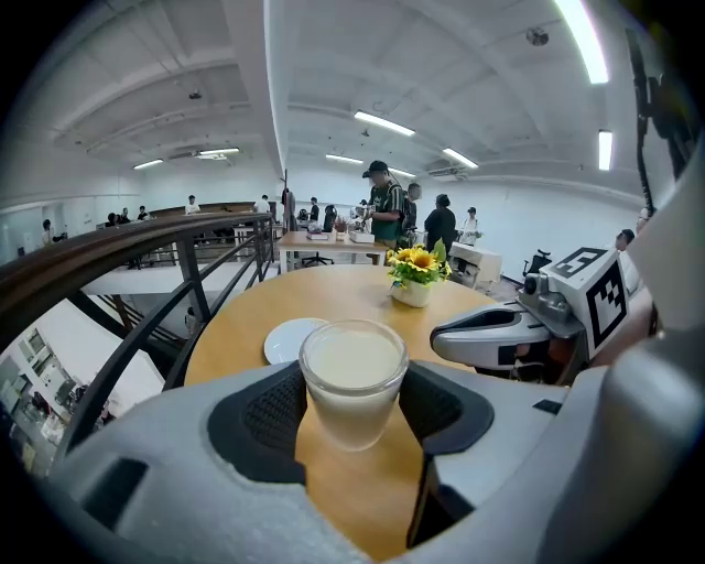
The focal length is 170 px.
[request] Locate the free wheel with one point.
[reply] no free wheel in view
